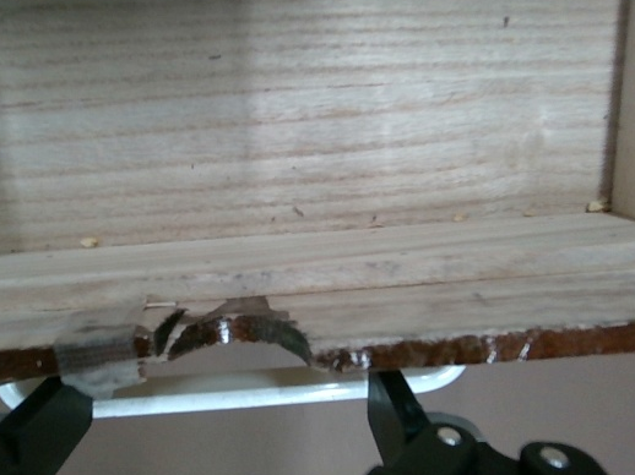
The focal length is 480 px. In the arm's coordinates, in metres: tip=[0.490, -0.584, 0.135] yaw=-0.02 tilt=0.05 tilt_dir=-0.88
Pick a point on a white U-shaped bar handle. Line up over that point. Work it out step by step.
White U-shaped bar handle: at (231, 389)
Going straight down, the gripper lands at: (232, 329)
Gap right in the picture ~ 0.000 m
Gap up in the picture ~ -0.008 m
Picture right, in the arm's axes = (cos(yaw), sin(yaw)) = (cos(-0.02), sin(-0.02)) = (1.000, -0.020)
Picture up, in the arm's axes = (-sin(yaw), cos(yaw)) = (0.020, 1.000)
Move = gap right * picture right + gap up * picture up = 0.000 * (1.000, -0.020) + (-0.008) * (0.020, 1.000) = (0.000, -0.008) m
New position = tip + move = (0.490, -0.584) + (0.000, -0.008) = (0.490, -0.592) m
Distance to move = sqrt(0.000**2 + (-0.008)**2) = 0.008 m
Already lined up (within 0.02 m)? 0.008 < 0.02, so yes
